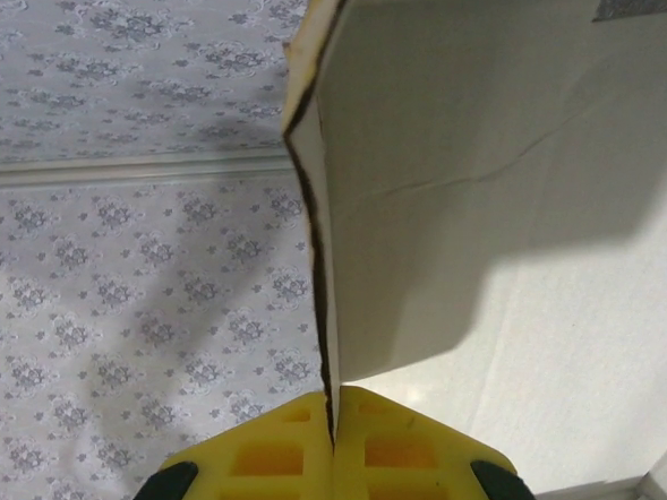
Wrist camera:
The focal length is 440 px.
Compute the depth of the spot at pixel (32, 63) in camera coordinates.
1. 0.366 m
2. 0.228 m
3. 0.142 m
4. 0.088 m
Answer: 1
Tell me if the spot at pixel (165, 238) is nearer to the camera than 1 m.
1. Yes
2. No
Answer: 1
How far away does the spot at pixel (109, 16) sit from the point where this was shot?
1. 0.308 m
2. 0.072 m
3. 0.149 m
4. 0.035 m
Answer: 1
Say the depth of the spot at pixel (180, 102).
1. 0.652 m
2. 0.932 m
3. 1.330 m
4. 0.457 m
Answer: 4
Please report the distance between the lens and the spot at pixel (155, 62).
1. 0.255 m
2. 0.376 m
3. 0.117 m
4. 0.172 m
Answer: 2
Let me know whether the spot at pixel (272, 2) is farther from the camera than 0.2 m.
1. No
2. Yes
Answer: 2
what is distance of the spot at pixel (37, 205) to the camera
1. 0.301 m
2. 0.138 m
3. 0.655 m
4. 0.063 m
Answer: 3
